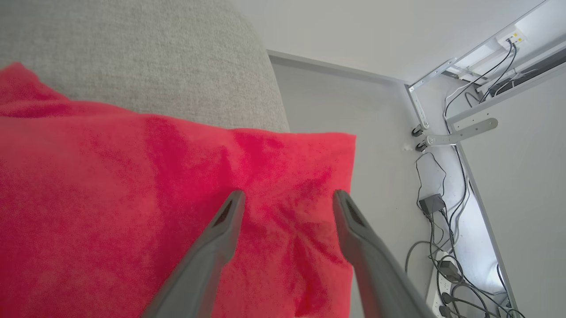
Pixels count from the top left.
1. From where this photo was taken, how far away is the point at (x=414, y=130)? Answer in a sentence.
The z-distance from the camera to the point at (x=414, y=130) is 912 millimeters.
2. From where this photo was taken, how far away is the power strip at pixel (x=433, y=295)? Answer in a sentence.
The z-distance from the camera to the power strip at pixel (x=433, y=295) is 679 millimeters.
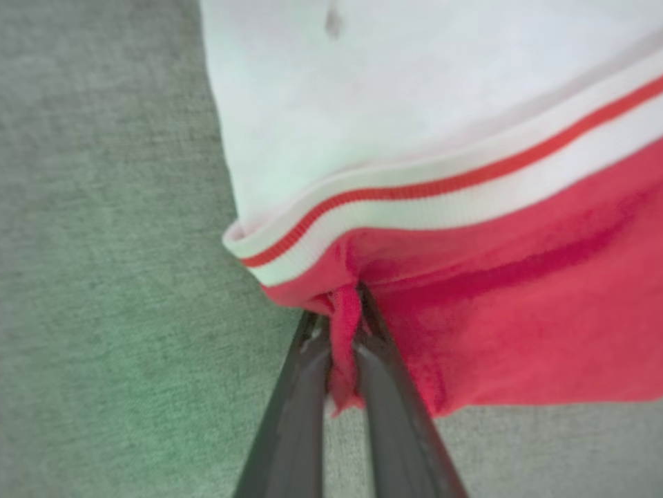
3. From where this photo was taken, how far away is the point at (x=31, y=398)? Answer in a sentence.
The z-distance from the camera to the point at (x=31, y=398) is 97 millimeters.
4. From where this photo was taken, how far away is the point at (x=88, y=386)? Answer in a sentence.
The z-distance from the camera to the point at (x=88, y=386) is 96 millimeters.
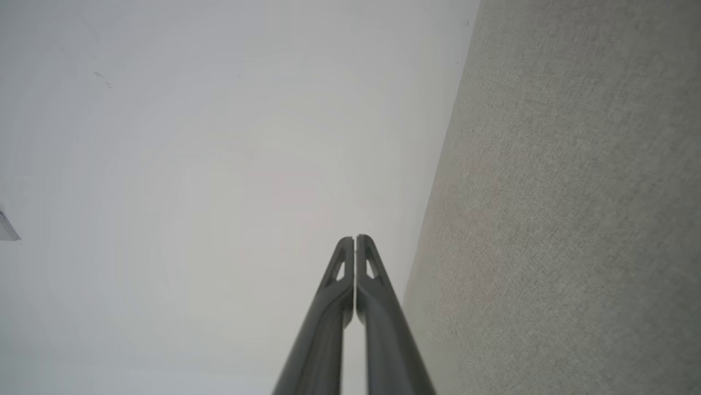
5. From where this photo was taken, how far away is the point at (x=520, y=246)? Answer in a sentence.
The z-distance from the camera to the point at (x=520, y=246) is 199 millimeters.
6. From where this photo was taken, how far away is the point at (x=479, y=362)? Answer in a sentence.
The z-distance from the camera to the point at (x=479, y=362) is 243 millimeters.
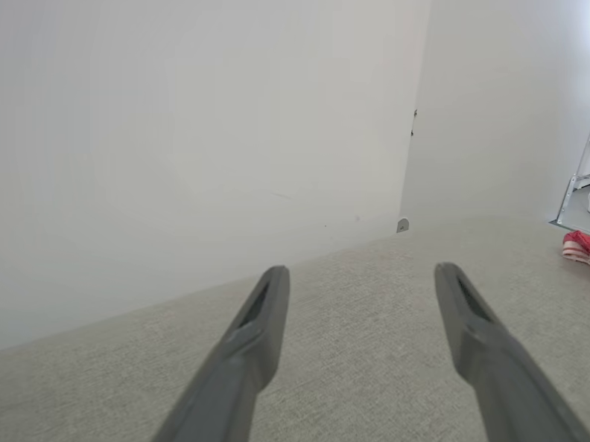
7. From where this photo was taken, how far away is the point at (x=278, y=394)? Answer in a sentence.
The z-distance from the camera to the point at (x=278, y=394) is 204 millimeters.
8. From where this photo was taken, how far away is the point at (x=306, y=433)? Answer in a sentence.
The z-distance from the camera to the point at (x=306, y=433) is 181 millimeters.
